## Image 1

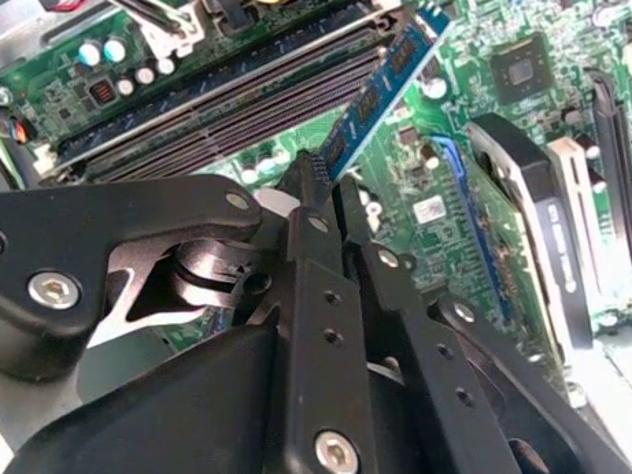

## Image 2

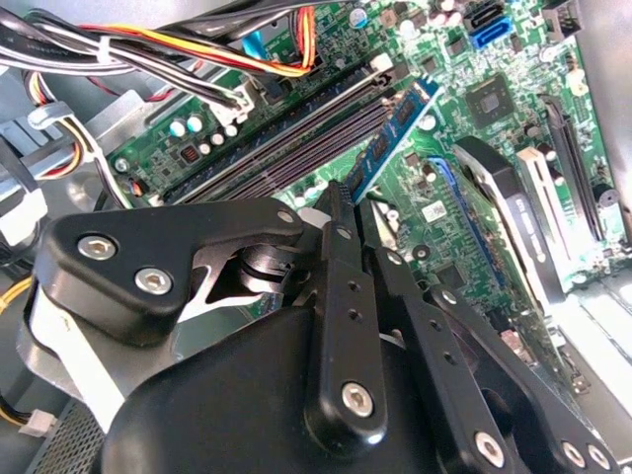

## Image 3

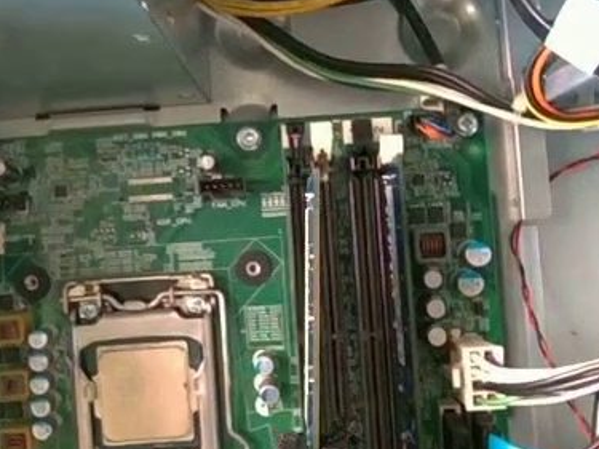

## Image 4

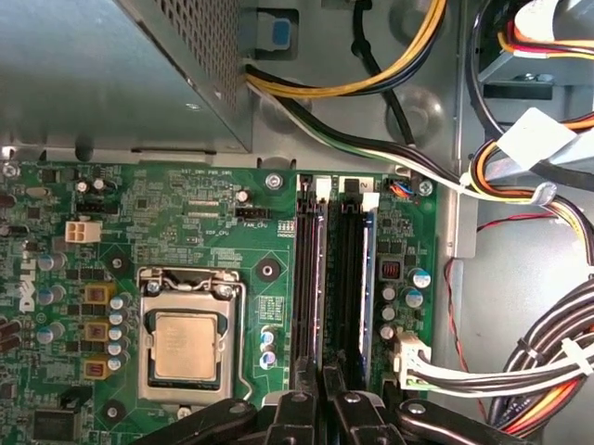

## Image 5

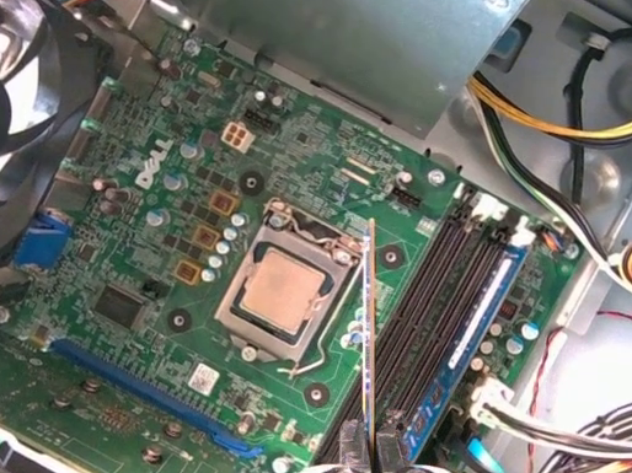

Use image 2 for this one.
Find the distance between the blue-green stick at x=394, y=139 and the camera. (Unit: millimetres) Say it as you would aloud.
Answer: One hundred fifty millimetres
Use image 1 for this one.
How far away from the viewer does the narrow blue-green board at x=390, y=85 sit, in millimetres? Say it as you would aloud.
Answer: One hundred forty-seven millimetres
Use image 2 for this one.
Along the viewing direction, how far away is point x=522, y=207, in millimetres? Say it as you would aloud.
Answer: One hundred sixty-two millimetres
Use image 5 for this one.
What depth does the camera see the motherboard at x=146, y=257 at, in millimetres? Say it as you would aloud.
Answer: Two hundred thirty-nine millimetres
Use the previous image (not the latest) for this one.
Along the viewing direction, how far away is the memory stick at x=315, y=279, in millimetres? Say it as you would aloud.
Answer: One hundred sixty-three millimetres
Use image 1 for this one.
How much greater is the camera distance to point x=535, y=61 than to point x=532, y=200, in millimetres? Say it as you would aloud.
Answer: Forty-eight millimetres
